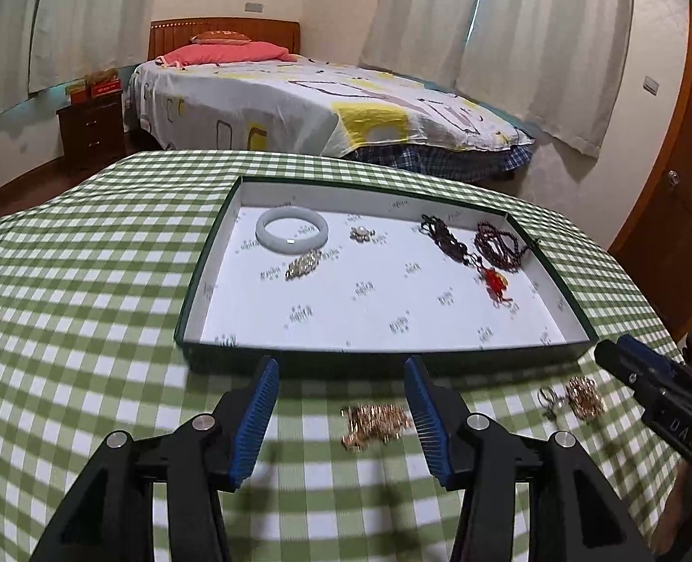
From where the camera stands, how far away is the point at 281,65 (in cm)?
139.7

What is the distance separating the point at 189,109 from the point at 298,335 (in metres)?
1.065

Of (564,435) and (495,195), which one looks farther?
(495,195)

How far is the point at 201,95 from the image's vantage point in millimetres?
785

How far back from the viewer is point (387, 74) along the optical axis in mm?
1669

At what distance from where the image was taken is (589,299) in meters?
0.317

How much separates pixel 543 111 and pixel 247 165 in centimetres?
163.3

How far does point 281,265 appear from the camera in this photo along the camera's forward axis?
25.6 cm

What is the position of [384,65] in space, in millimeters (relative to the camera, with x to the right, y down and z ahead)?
(270, -1496, 1734)

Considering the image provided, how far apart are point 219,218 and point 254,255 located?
45mm

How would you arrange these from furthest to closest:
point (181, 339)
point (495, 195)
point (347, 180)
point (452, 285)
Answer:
1. point (495, 195)
2. point (347, 180)
3. point (452, 285)
4. point (181, 339)

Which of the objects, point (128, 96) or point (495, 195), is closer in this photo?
point (495, 195)

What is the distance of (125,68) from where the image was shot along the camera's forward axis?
1.305 metres

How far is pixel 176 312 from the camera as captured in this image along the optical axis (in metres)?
0.201

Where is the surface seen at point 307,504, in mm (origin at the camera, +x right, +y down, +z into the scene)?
(-20, 115, 126)

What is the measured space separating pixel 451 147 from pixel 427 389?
2.949 feet

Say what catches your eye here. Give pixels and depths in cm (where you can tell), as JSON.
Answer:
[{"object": "green-and-white checked tablecloth", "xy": [69, 290]}, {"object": "tray", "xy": [382, 352], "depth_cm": 16.4}]

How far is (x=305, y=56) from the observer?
2.244m
